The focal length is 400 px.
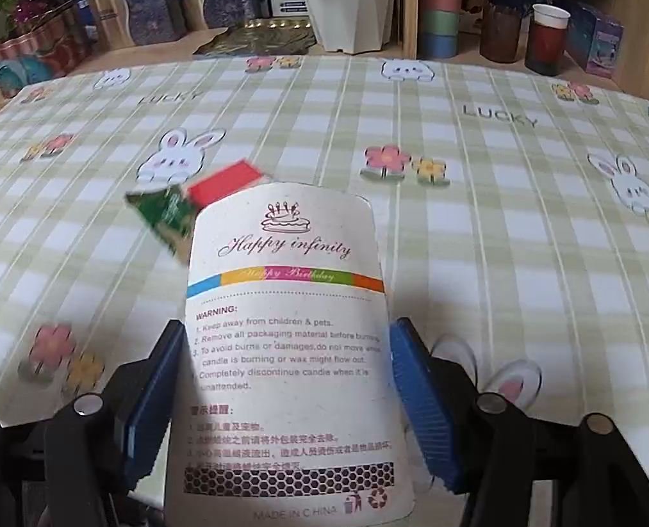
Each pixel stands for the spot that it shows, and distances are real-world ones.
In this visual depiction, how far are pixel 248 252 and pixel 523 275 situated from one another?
218 millimetres

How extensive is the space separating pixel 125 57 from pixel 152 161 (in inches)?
20.09

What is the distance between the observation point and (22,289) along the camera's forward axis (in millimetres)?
263

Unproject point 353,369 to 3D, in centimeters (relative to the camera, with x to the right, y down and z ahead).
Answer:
(0.8, 2.9, 10.7)

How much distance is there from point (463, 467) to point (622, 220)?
1.118 feet

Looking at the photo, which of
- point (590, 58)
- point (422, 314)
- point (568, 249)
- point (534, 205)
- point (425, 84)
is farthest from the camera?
point (590, 58)

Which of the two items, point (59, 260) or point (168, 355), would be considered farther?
point (59, 260)

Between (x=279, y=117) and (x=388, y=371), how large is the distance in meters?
0.348

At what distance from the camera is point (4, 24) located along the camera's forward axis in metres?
0.681

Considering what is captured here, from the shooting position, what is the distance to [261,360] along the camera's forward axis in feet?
0.333

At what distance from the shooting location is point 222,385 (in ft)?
0.321

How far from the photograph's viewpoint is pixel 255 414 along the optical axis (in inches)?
3.66

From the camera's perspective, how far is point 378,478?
91 mm

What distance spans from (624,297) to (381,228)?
0.673 ft

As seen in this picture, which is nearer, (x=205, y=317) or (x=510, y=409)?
(x=510, y=409)

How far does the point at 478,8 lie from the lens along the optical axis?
0.597 metres

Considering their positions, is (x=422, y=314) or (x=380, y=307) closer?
(x=380, y=307)

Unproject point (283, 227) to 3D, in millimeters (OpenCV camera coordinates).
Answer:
(-13, -11, 125)

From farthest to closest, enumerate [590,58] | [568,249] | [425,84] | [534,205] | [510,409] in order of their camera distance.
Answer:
[590,58] → [425,84] → [534,205] → [568,249] → [510,409]

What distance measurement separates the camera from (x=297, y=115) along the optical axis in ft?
1.317

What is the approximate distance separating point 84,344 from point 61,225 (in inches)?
5.70

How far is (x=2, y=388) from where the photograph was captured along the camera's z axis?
0.206 metres

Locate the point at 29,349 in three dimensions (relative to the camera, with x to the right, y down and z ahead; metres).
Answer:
(-0.216, 0.070, 0.228)
